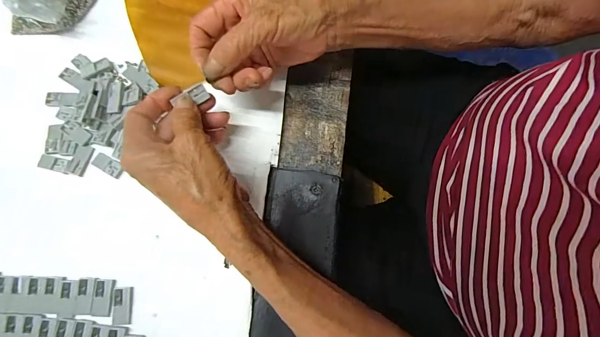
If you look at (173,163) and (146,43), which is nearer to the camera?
(173,163)

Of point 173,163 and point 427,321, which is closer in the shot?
point 173,163

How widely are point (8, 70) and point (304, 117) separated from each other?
1.003 ft

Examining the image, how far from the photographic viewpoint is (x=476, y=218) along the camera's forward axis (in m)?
0.28

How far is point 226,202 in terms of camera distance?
193 millimetres

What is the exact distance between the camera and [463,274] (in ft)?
0.91

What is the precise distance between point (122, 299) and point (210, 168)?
0.482ft

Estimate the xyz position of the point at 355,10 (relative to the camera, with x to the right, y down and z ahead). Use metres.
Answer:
(0.042, -0.119, 0.243)

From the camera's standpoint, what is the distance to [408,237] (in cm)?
36.6

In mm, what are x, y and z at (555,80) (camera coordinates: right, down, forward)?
(192, -66, 242)

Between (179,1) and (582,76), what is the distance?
14.09 inches

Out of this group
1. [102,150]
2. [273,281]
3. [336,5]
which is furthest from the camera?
[102,150]

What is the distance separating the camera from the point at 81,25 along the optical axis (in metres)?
0.33

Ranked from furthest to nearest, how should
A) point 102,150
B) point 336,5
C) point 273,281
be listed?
point 102,150 → point 336,5 → point 273,281

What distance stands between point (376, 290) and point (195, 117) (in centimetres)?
23.4

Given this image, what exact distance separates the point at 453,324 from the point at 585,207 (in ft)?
0.50

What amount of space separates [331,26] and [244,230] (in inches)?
6.36

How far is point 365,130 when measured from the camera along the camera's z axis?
0.51 meters

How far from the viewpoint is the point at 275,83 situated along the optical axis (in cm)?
29.5

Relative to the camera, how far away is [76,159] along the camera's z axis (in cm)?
28.5

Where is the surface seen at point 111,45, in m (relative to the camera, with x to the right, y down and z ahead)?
(-0.187, -0.123, 0.321)

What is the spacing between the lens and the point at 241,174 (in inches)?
11.08

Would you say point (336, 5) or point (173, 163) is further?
point (336, 5)
